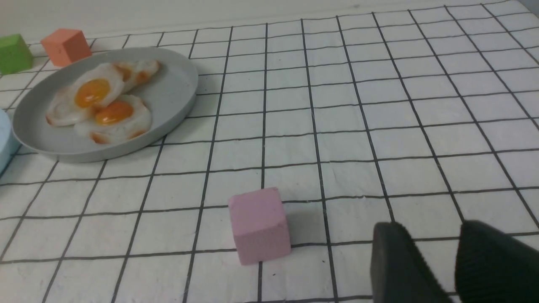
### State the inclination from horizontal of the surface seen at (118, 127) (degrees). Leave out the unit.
1

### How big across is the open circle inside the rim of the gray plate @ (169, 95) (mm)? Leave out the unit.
180

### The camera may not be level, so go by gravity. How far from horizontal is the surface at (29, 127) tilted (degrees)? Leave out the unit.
38

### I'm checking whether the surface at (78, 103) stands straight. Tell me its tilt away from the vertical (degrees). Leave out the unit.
71

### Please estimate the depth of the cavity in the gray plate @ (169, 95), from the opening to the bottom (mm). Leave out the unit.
17

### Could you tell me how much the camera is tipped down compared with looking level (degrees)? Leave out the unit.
42

